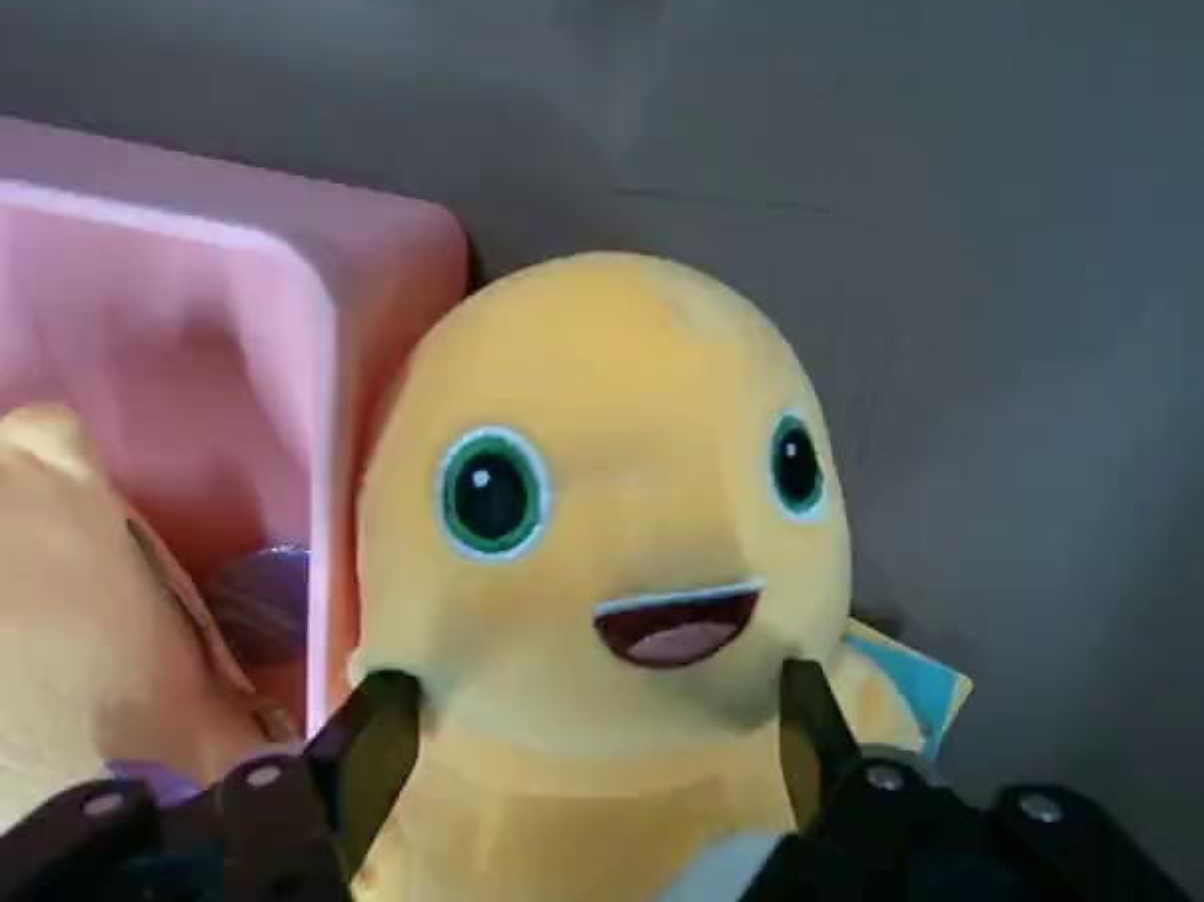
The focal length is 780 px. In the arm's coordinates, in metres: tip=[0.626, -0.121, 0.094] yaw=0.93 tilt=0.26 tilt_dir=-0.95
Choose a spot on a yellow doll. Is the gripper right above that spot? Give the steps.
Yellow doll: pixel (605, 541)
Where the gripper would land: (601, 685)
Error right in the picture ~ 0.004 m
Error up in the picture ~ 0.039 m
Picture right, in the arm's axes = (cos(yaw), sin(yaw)) = (cos(0.93), sin(0.93)) = (0.598, 0.802)
Picture up, in the arm's axes = (-sin(yaw), cos(yaw)) = (-0.802, 0.598)
Move = error right * picture right + error up * picture up = 0.004 * (0.598, 0.802) + 0.039 * (-0.802, 0.598) = (-0.029, 0.027) m
New position = tip + move = (0.626, -0.121) + (-0.029, 0.027) = (0.597, -0.094) m
Distance to move = sqrt((-0.029)**2 + 0.027**2) = 0.040 m
Lined up (within 0.02 m)? 0.040 >= 0.02, so no
